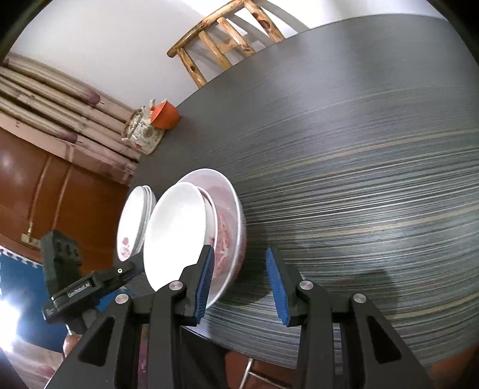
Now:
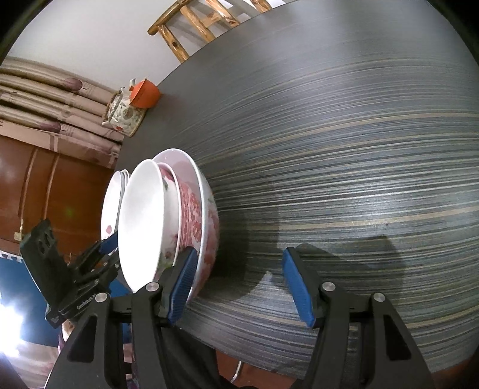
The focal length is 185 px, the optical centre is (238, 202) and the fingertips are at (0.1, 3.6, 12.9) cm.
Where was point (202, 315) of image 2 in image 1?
[220, 318]
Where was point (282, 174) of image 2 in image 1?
[296, 194]
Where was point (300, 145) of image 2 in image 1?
[311, 170]
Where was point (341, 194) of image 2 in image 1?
[345, 208]
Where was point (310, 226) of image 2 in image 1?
[319, 235]
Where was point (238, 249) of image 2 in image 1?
[258, 257]
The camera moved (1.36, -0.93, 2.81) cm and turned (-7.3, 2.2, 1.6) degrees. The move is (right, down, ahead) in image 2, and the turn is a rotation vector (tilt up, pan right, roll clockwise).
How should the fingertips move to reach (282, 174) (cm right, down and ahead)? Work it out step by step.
Same point in image 1: (296, 194)
Lens distortion: small
Without the rotation = (296, 194) rotated by (7.3, -2.2, -1.6) degrees = (288, 169)
Disparity in x = 288 − 282 = 6 px, too small to triangulate
Depth ≈ 14.6 cm
Right of the camera ≈ 3.6 cm
Down from the camera ≈ -2.3 cm
From the fingertips = (right, down, depth) − fingertips = (3.6, -2.3, 14.6) − (0.1, 3.6, 12.9) = (3.5, -5.9, 1.7) cm
If I closed now, would that point be between the fingertips? no
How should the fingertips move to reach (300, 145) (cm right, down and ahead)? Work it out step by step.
Same point in image 1: (311, 170)
Lens distortion: small
Without the rotation = (311, 170) rotated by (7.3, -2.2, -1.6) degrees = (304, 144)
Disparity in x = 304 − 300 = 4 px, too small to triangulate
Depth ≈ 14.1 cm
Right of the camera ≈ 5.1 cm
Down from the camera ≈ -4.7 cm
From the fingertips = (right, down, depth) − fingertips = (5.1, -4.7, 14.1) − (0.1, 3.6, 12.9) = (5.0, -8.3, 1.2) cm
If I closed now, would that point be between the fingertips? no
